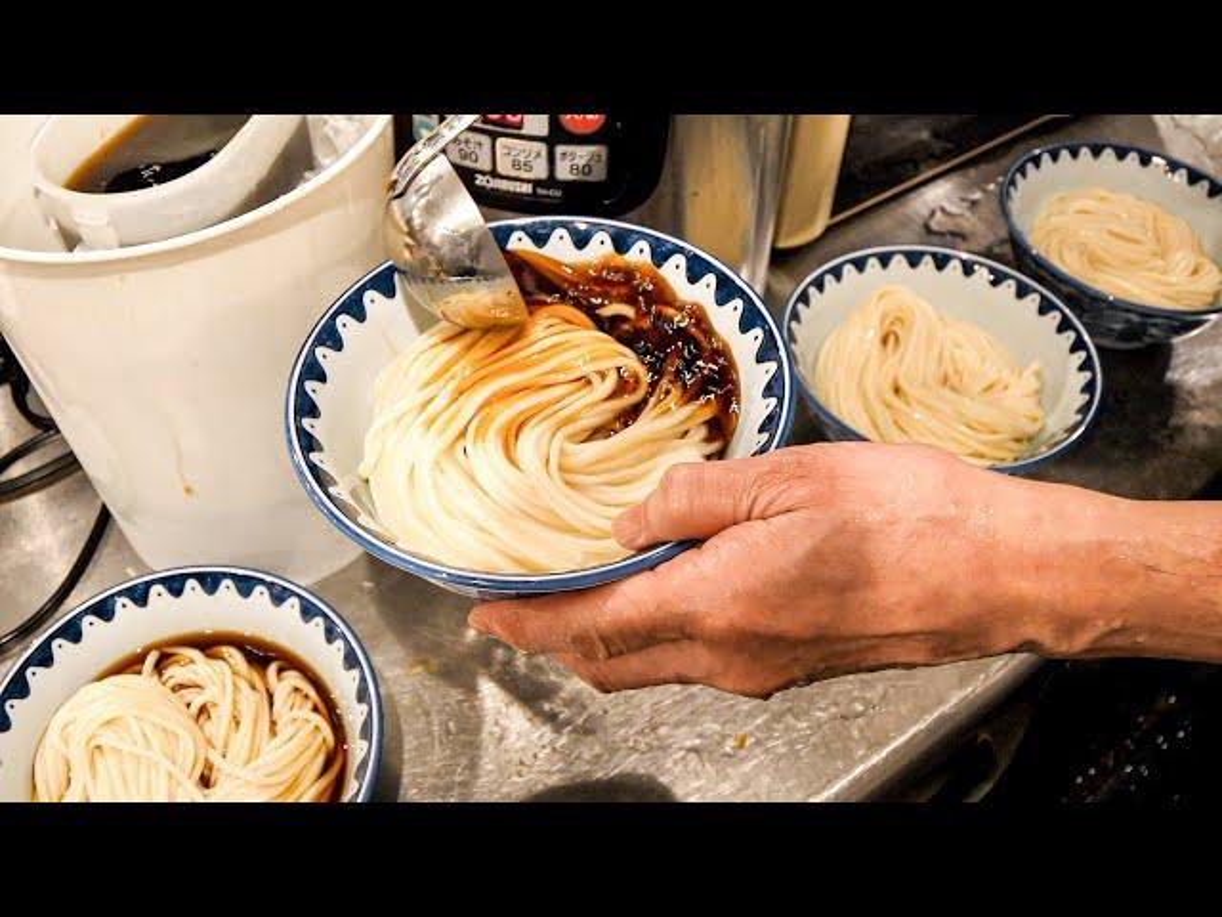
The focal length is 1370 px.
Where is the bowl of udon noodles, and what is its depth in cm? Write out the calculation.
Pixel: (533, 405)
Opposite edges: (300, 478), (778, 333)
Size in the image = sqrt((778 - 300)**2 + (478 - 333)**2) = 500 px
Physical size ~ 16.1 cm
Distance from the camera = focal length * physical size / size in the image = 1370 * 16.1 / 500 = 44.1 cm
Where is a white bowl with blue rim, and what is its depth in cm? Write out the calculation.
Pixel: (396, 323)
Opposite edges: (289, 442), (774, 323)
Size in the image = sqrt((774 - 289)**2 + (442 - 323)**2) = 499 px
Physical size ~ 15.9 cm
Distance from the camera = focal length * physical size / size in the image = 1370 * 15.9 / 499 = 43.7 cm
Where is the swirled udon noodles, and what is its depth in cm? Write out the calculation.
Pixel: (524, 442)
Opposite edges: (359, 469), (715, 411)
Size in the image = sqrt((715 - 359)**2 + (469 - 411)**2) = 361 px
Physical size ~ 11.6 cm
Distance from the camera = focal length * physical size / size in the image = 1370 * 11.6 / 361 = 44.0 cm
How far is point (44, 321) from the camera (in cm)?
40.3
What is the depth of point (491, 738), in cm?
48.0
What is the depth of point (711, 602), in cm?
39.6
